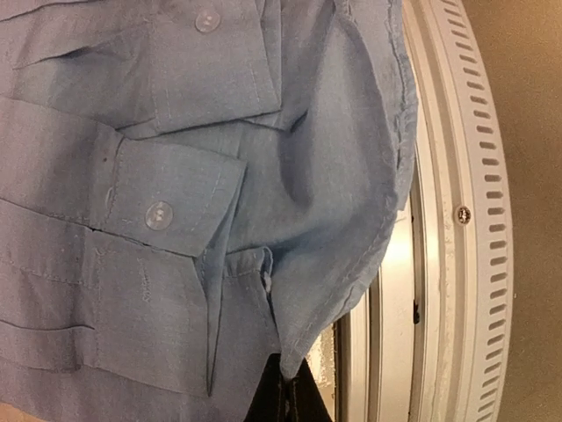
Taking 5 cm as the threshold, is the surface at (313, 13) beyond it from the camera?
yes
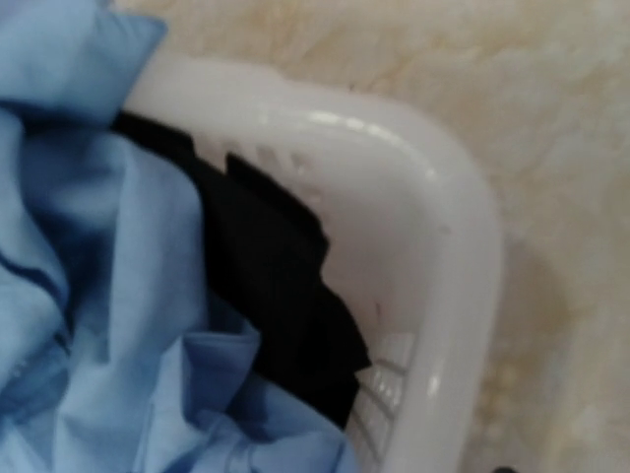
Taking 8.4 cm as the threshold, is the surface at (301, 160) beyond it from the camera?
yes
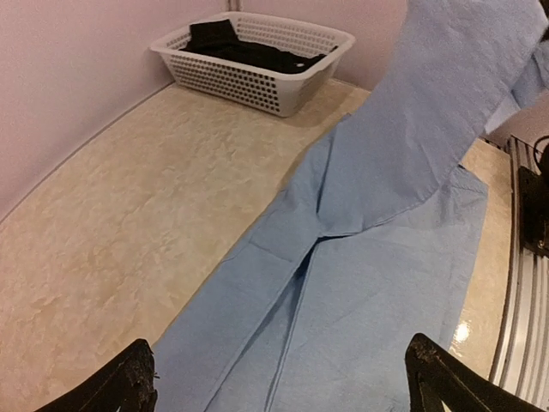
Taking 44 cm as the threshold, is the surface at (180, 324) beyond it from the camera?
no
